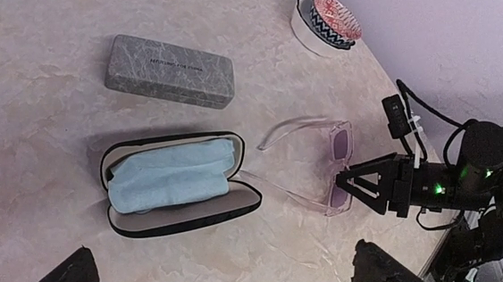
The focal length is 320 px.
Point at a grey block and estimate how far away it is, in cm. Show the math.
Pixel: (151, 69)
Opposite edges: (110, 60), (233, 86)
Size in the image = √((233 − 110)² + (86 − 60)²) = 126 px
Physical size ≈ 15.7 cm
Depth = focal length × physical size / size in the image = 320 × 15.7 / 126 = 39.9 cm
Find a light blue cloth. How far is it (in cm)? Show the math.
Pixel: (177, 174)
Opposite edges: (167, 148), (176, 204)
Size in the image = √((176 − 167)² + (204 − 148)²) = 57 px
Physical size ≈ 6.1 cm
Depth = focal length × physical size / size in the image = 320 × 6.1 / 57 = 34.2 cm
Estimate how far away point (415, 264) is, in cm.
41.4
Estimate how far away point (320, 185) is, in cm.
42.2
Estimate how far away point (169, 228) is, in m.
0.268
